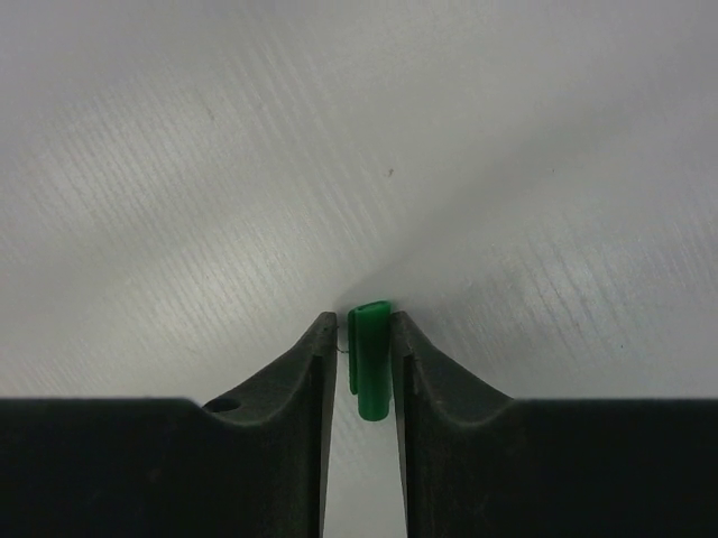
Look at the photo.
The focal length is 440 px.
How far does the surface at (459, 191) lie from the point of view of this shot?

5.4 inches

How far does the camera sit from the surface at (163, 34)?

5.3 inches

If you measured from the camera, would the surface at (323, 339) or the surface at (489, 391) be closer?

The surface at (489, 391)

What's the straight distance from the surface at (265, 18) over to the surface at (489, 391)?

4.8 inches

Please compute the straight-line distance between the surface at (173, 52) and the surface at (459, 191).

3.9 inches

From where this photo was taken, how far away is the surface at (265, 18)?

5.2 inches

